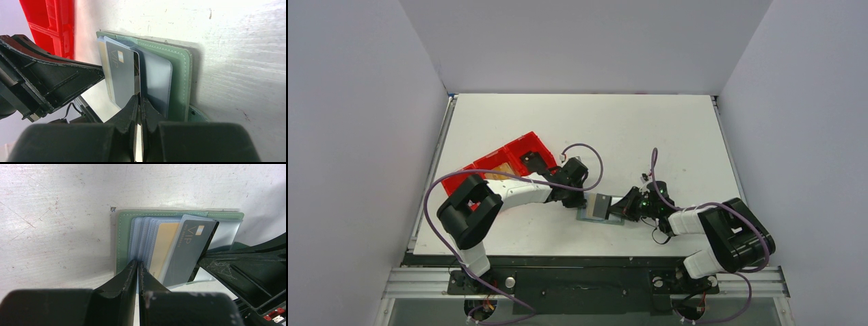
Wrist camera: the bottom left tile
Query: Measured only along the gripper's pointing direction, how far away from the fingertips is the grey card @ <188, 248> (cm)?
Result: Approximately 2.1 cm
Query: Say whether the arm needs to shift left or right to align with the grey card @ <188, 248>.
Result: Right
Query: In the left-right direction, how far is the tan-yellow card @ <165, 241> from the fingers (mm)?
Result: 28 mm to the right
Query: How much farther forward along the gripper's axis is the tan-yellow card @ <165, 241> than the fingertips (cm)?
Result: Approximately 1.4 cm
